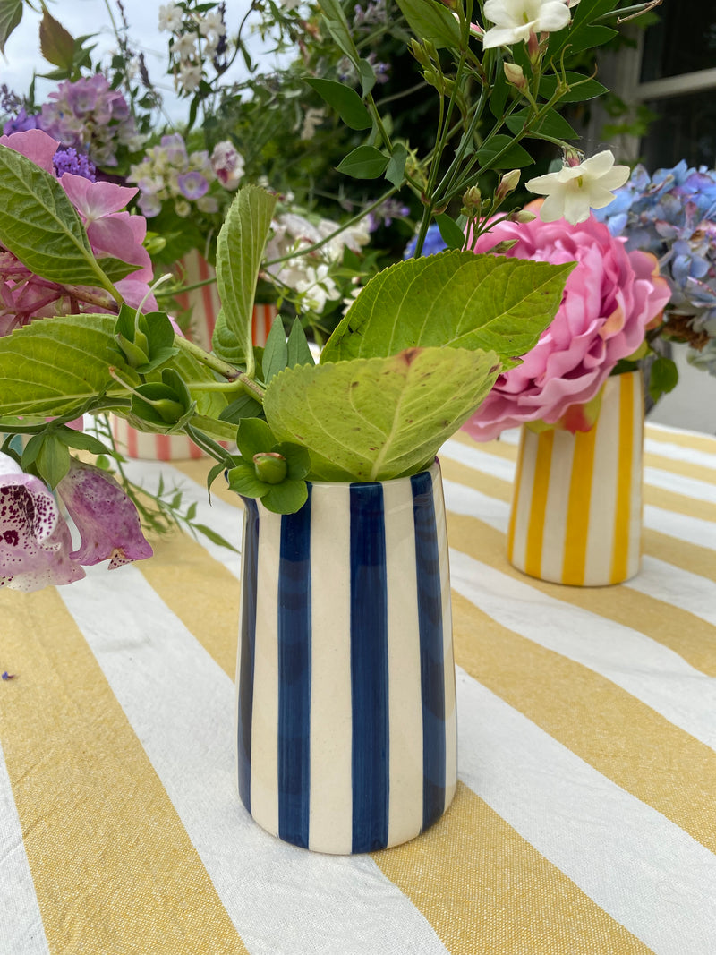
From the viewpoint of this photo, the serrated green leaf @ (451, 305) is 41.8 cm away.
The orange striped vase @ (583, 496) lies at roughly 72.6 cm from the camera.
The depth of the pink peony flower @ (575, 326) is 63.7 cm.
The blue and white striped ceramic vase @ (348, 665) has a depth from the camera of 44.3 cm.
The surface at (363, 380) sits 38.0 cm from the camera.
